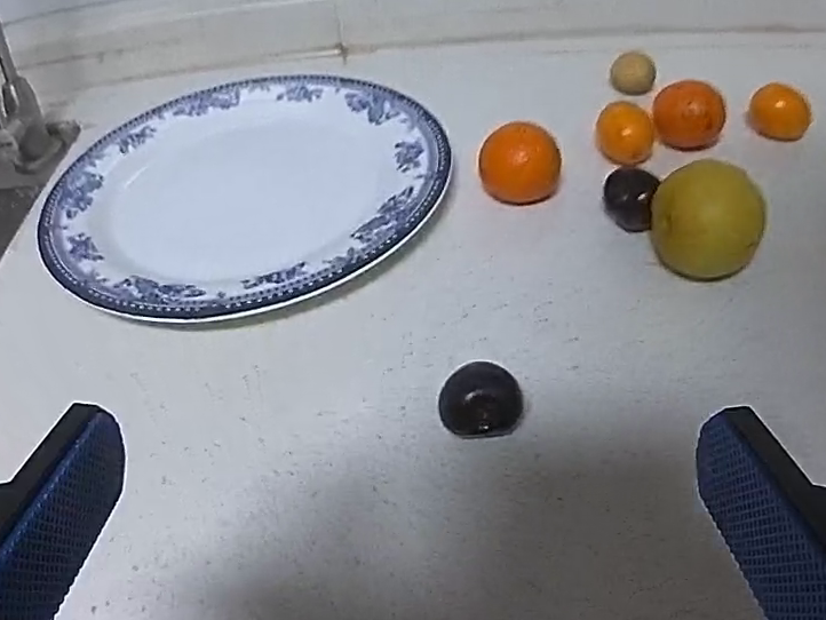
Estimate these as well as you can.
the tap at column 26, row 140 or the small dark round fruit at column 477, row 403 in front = the small dark round fruit
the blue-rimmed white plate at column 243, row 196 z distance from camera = 354 millimeters
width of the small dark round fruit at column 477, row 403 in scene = 28 millimeters
